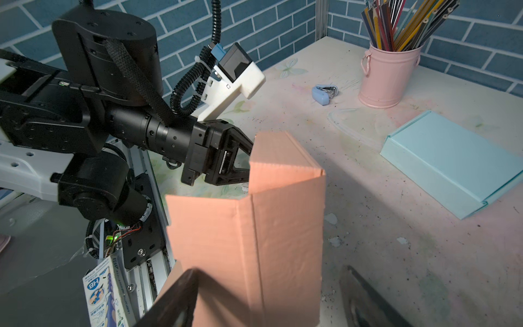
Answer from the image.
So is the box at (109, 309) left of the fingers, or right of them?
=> The box at (109, 309)? left.
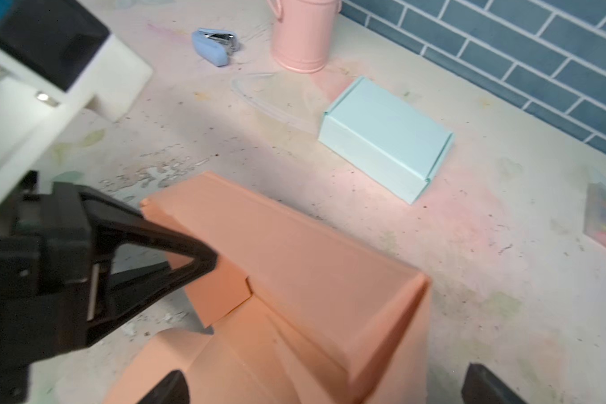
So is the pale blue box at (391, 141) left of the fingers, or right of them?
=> The pale blue box at (391, 141)? right.
